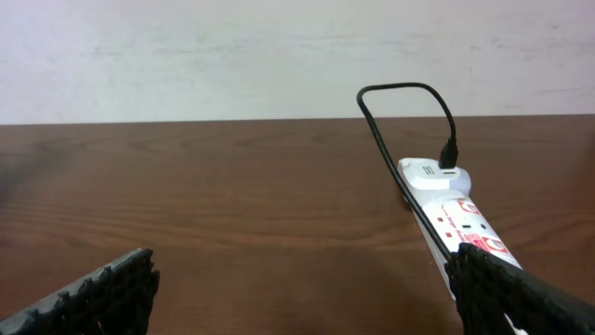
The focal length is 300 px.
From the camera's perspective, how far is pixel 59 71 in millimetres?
591

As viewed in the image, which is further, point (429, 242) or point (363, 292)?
point (429, 242)

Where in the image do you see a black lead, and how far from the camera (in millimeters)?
(409, 93), 586 millimeters

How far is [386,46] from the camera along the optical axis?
542mm

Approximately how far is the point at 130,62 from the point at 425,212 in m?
0.577

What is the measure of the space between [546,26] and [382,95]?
11.35 inches

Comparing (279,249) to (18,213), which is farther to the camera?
(18,213)

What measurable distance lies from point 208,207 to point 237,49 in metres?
0.317

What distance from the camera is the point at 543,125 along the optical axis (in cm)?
53.7

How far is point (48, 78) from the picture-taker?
0.600 m

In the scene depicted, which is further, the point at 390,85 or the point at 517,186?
the point at 390,85

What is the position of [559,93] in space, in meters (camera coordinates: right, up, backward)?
(0.507, 0.139, -0.572)

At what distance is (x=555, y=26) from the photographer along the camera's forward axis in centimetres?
51.1

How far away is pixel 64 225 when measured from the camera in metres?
0.371

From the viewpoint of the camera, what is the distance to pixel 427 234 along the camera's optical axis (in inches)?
12.44

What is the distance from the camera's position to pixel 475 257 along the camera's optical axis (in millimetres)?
82

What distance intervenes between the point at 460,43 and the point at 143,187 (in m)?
0.579

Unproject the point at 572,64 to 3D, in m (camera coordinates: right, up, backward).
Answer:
(0.504, 0.184, -0.543)
